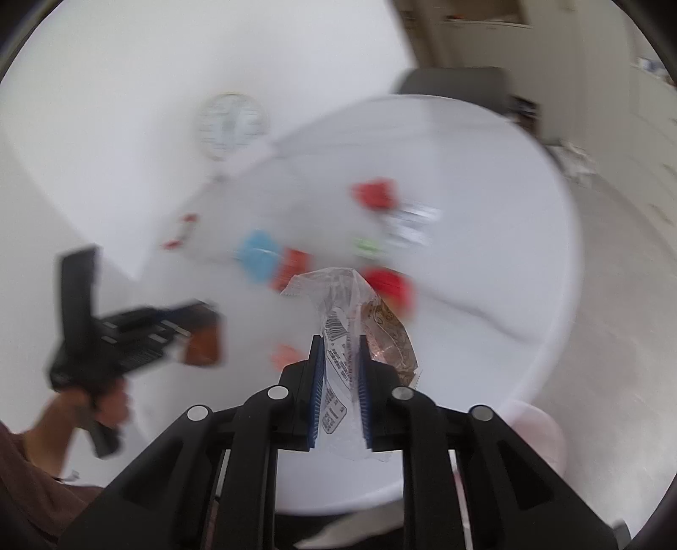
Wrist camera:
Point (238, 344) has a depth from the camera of 41 centimeters.
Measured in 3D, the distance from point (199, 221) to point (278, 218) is 40 centimeters.
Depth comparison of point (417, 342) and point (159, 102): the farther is point (159, 102).
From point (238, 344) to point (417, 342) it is 29 centimeters.
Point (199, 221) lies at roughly 78 centimeters from the camera.
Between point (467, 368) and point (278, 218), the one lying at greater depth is point (278, 218).
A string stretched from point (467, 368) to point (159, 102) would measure 111 centimeters.
